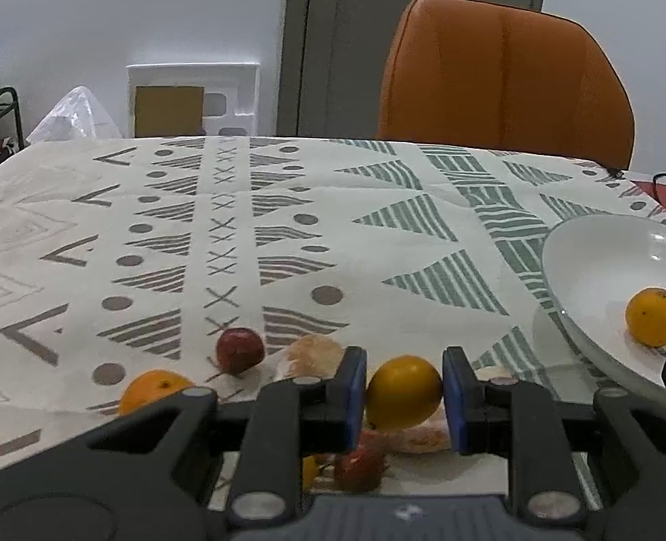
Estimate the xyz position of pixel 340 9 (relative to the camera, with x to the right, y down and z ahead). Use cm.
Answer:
(0.2, -85.4, 150.3)

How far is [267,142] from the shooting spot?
510 millimetres

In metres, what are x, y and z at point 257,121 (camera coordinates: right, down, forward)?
(-0.271, -0.512, 1.690)

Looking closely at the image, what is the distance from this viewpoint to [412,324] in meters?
0.289

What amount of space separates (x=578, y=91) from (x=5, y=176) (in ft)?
2.824

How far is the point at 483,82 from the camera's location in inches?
29.56

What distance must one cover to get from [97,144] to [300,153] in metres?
0.225

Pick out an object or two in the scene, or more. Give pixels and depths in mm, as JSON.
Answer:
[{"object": "yellow-orange fruit", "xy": [404, 391], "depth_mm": 132}, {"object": "red fruit", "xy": [237, 349], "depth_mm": 247}, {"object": "orange chair", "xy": [503, 78], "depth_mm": 767}, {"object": "plate", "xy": [587, 248], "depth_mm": 331}]

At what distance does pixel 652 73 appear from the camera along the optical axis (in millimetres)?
1018

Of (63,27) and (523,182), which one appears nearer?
(523,182)

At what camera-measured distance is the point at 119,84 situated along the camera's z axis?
156.6 cm

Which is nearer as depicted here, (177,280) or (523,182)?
(177,280)

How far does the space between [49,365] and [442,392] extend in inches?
8.46

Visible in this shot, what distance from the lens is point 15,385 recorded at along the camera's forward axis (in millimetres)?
225

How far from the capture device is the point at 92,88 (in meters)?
1.558

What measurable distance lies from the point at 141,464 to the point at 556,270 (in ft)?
0.943

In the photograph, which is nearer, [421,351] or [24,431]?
[24,431]

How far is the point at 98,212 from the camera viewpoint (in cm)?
37.0
